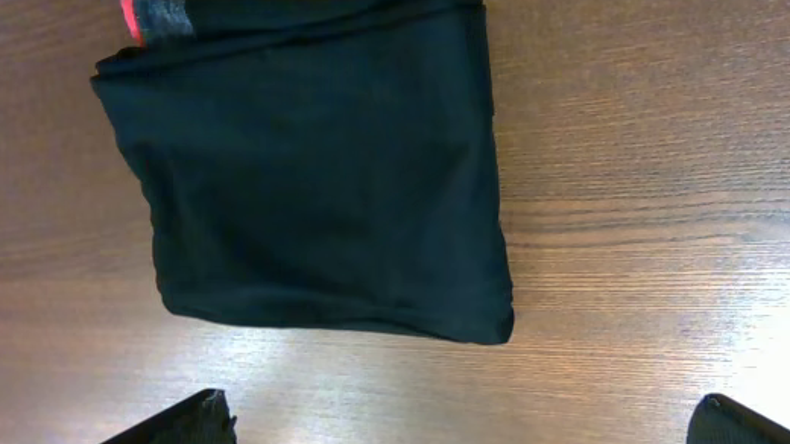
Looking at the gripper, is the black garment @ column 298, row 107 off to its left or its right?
left
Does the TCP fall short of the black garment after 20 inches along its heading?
No
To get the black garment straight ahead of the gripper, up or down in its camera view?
up
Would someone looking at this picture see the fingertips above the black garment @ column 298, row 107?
No
